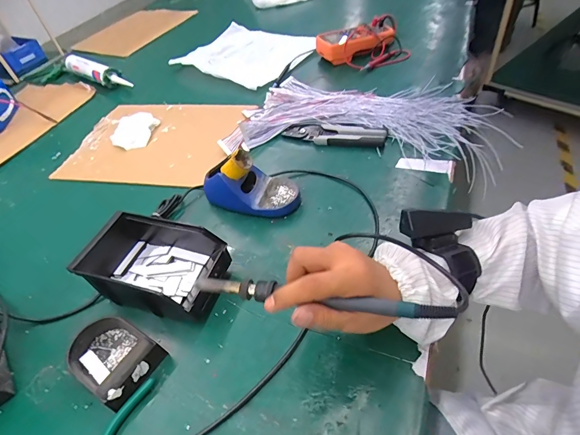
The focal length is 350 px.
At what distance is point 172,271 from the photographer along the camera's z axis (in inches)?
18.61

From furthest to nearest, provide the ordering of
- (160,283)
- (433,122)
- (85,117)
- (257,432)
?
(85,117), (433,122), (160,283), (257,432)

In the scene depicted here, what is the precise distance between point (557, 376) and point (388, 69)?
900 mm

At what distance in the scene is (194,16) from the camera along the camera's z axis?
1204mm

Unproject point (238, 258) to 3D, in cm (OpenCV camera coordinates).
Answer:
(-7.3, 5.8, 50.3)

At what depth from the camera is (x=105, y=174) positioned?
687mm

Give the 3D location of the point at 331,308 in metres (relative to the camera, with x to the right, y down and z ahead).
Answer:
(0.036, 0.078, 0.299)

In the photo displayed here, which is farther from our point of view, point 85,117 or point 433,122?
point 85,117

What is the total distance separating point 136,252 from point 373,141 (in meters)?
0.427

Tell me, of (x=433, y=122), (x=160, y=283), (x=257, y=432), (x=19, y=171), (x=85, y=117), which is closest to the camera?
(x=257, y=432)

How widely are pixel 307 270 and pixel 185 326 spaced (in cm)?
21.9

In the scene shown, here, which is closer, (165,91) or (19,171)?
(19,171)

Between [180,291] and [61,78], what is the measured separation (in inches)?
35.04

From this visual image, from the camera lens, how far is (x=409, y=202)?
528 mm

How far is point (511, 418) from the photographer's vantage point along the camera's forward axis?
422 millimetres

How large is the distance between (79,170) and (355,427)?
26.31 inches

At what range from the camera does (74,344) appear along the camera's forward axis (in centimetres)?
41.2

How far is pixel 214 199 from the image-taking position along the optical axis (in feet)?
1.852

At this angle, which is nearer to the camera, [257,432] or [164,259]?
[257,432]

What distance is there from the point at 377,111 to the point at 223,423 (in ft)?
1.828

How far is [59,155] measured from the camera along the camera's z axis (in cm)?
74.6

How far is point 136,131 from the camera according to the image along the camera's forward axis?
733 millimetres

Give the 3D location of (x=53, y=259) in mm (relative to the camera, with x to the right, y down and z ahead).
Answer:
(-368, 66, 550)
